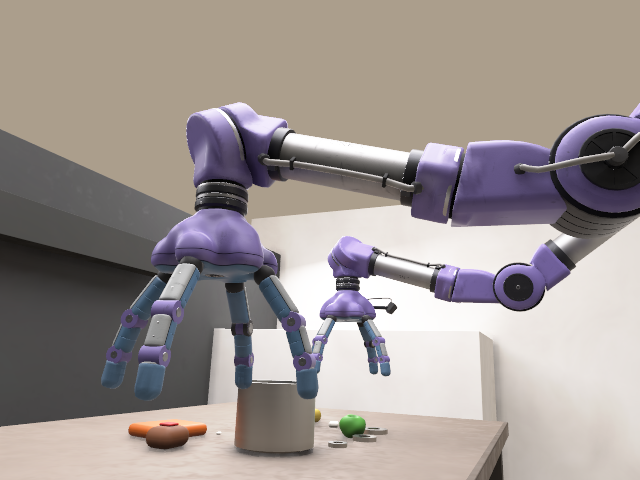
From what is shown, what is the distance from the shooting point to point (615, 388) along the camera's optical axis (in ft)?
7.168

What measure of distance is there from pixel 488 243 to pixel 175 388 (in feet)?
5.519

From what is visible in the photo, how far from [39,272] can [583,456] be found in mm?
2313

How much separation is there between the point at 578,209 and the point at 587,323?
214.9 centimetres

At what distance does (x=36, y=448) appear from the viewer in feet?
2.784

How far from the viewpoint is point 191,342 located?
7.191 feet

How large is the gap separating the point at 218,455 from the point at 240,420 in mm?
71

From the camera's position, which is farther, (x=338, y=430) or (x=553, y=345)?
(x=553, y=345)

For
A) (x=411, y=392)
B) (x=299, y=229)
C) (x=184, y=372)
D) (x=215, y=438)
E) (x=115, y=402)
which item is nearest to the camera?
(x=215, y=438)

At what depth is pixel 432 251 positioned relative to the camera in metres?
2.660

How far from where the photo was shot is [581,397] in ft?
7.310

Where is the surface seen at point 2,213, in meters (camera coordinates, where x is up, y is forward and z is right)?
(0.072, 1.338, -0.869)

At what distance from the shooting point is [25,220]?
4.587 ft

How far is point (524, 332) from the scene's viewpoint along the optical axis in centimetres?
238.5

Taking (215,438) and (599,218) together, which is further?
(215,438)

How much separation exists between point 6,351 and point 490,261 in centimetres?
211.7

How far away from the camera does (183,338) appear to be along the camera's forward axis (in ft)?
7.033

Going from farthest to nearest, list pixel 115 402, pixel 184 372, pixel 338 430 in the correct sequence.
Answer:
pixel 184 372 → pixel 115 402 → pixel 338 430

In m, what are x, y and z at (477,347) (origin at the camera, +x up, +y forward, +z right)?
(-0.410, 1.863, 0.600)

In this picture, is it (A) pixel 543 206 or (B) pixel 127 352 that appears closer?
(A) pixel 543 206

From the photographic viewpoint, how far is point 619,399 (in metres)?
2.169

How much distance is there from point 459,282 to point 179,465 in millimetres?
662

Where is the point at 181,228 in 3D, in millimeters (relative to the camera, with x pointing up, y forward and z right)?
(12, 506, -143)
